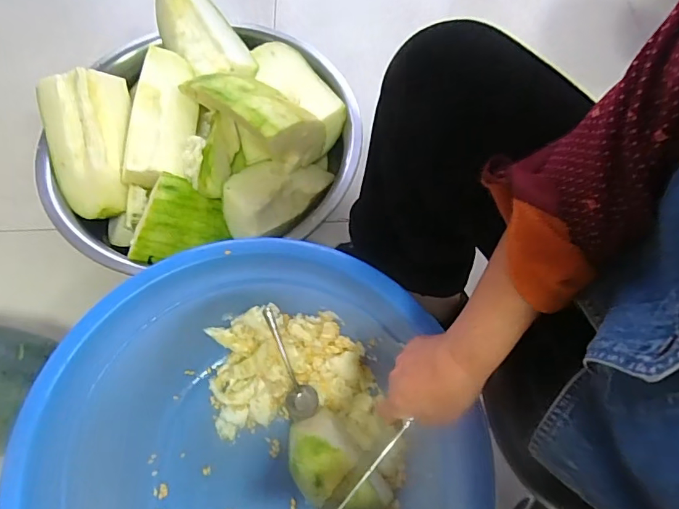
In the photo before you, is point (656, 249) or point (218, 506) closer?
point (656, 249)

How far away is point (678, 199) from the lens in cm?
25.1

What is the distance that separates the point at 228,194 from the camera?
2.064ft

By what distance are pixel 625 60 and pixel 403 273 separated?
0.902m

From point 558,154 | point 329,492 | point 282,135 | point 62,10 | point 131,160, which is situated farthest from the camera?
point 62,10

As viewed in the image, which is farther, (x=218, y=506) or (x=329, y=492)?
(x=218, y=506)

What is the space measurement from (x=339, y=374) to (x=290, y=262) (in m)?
0.188

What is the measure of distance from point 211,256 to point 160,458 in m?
0.307

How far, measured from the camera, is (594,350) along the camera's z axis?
29.1 centimetres

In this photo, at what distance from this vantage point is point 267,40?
829 mm

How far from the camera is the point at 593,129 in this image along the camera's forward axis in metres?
0.313

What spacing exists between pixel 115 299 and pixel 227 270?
135 millimetres

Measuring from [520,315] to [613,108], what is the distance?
15.7 cm

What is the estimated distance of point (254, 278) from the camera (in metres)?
0.614

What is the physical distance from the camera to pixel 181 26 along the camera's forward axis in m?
0.776

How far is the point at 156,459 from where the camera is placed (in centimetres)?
63.9

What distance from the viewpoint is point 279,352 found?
26.54 inches

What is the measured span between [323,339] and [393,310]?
14.4 centimetres

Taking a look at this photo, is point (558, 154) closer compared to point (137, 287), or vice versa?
point (558, 154)

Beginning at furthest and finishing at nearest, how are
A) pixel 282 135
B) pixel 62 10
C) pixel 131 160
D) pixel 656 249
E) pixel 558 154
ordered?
pixel 62 10 → pixel 131 160 → pixel 282 135 → pixel 558 154 → pixel 656 249

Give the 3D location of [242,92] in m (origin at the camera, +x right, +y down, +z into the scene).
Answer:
(-0.130, -0.215, 0.621)

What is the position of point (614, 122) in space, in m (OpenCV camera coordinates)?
(0.169, -0.081, 0.294)

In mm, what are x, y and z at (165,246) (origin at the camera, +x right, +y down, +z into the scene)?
(-242, -10, 642)
